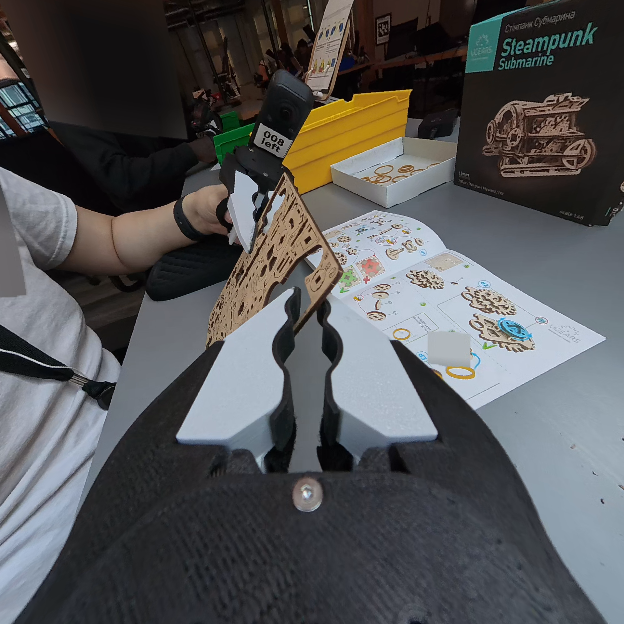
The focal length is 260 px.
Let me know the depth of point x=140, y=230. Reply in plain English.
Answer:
In camera coordinates, point x=140, y=230 has a depth of 16.3 inches.
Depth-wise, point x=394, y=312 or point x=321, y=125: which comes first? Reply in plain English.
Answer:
Comparing point x=394, y=312 and point x=321, y=125, the smaller distance from the camera belongs to point x=394, y=312.
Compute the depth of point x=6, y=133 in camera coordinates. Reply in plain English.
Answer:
The distance from the camera to point x=6, y=133 is 150.2 inches.
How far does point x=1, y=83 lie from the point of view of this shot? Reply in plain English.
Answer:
Point x=1, y=83 sits 153.8 inches from the camera.
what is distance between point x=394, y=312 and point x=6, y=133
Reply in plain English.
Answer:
The distance separating point x=394, y=312 and point x=6, y=133 is roughly 249.2 inches.
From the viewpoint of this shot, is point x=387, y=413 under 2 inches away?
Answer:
Nope
